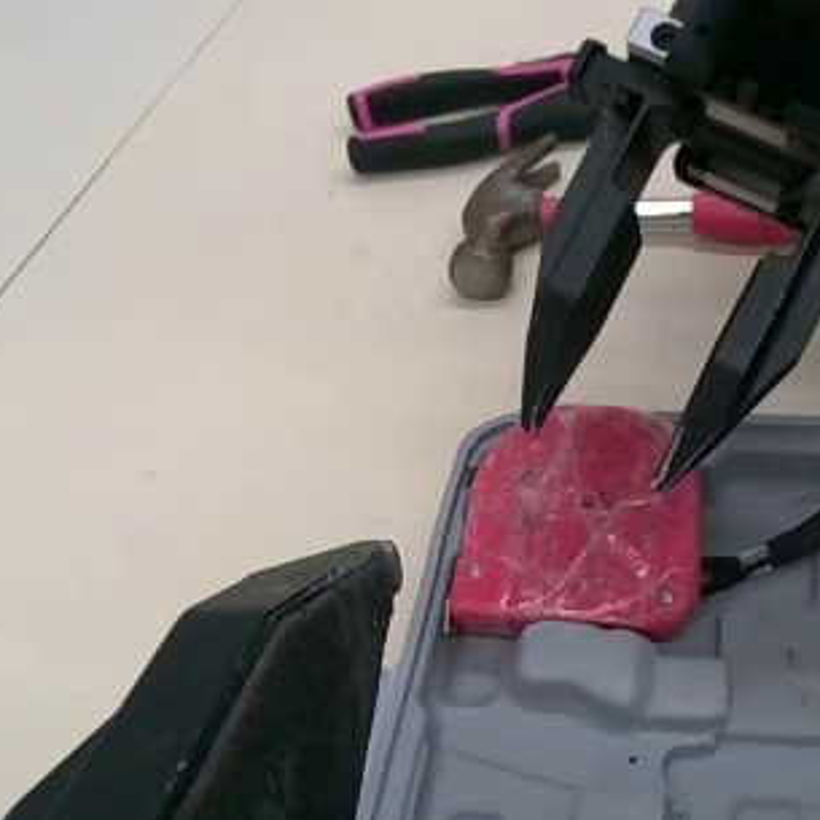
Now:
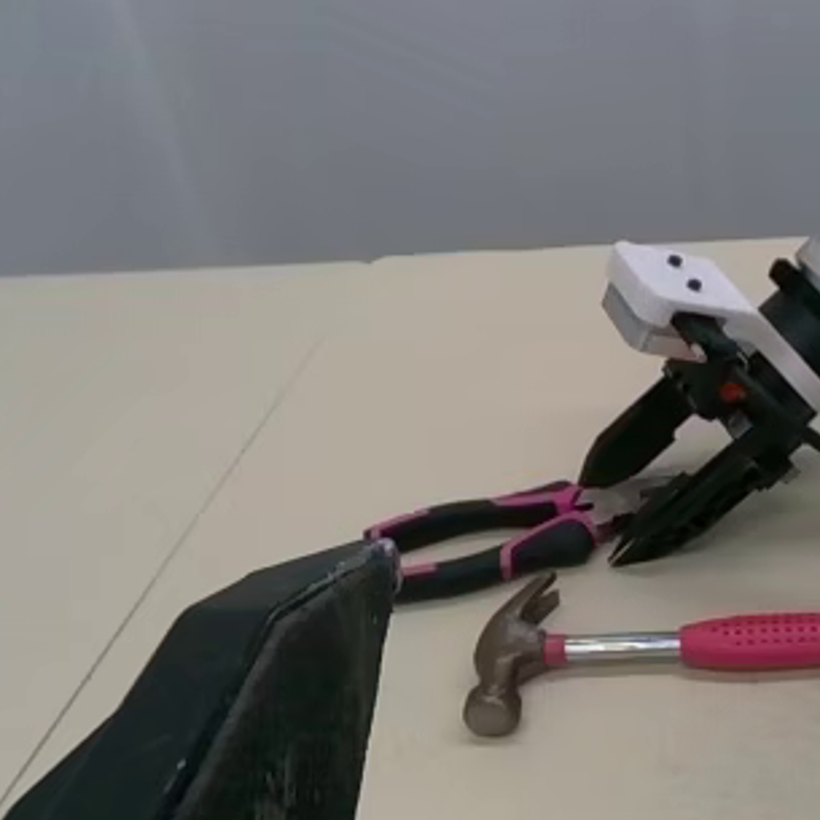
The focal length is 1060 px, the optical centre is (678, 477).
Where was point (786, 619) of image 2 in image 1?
hidden
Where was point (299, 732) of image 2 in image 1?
on the gripper
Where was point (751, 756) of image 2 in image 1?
hidden
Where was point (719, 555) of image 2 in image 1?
hidden
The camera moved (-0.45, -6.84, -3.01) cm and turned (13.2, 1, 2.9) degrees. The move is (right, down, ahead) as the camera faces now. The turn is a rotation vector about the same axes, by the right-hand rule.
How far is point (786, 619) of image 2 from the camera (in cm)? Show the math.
Same point in image 1: hidden, so can't triangulate
Depth by eye ≈ 38.8 cm
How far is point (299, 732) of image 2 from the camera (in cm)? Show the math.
Same point in image 1: it moves with the camera, so can't triangulate
Depth by eye ≈ 7.4 cm
